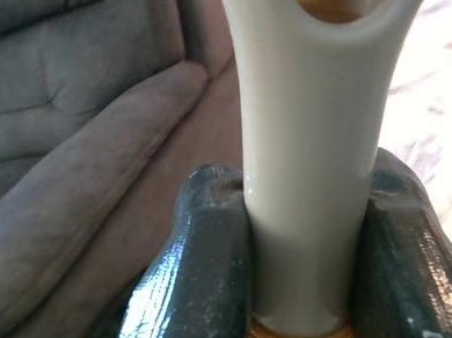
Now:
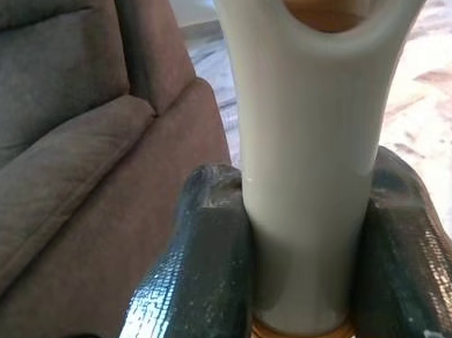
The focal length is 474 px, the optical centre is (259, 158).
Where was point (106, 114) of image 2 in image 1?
[169, 77]
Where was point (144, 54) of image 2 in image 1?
[197, 25]
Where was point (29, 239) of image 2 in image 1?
[118, 180]
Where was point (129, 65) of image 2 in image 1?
[185, 35]
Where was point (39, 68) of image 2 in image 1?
[109, 39]
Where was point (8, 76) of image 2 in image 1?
[81, 49]
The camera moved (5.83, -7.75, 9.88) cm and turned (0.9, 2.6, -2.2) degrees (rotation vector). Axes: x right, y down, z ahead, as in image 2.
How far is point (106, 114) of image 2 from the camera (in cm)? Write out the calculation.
Same point in image 1: (169, 77)
Lens distortion: small
Corrected for the turn = (169, 77) rotated by (-0.9, -2.6, 2.2) degrees = (150, 80)
Shift in x = 150 - 106 = 44 px
Pixels from centre = 150 - 259 = -109 px
Depth = (focal length × move right - pixels from centre × move ahead) / shift = (474 × 5.83 - (-109) × 9.88) / 44 = (2763.42 - (-1076.92)) / 44 = 3840.34 / 44 = 87.3 cm
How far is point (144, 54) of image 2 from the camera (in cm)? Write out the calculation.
Same point in image 1: (197, 25)
Lens distortion: small
Corrected for the turn = (197, 25) rotated by (-0.9, -2.6, 2.2) degrees = (180, 29)
Shift in x = 180 - 144 = 36 px
Pixels from centre = 180 - 259 = -79 px
Depth = (focal length × move right - pixels from centre × move ahead) / shift = (474 × 5.83 - (-79) × 9.88) / 36 = (2763.42 - (-780.52)) / 36 = 3543.94 / 36 = 98.4 cm
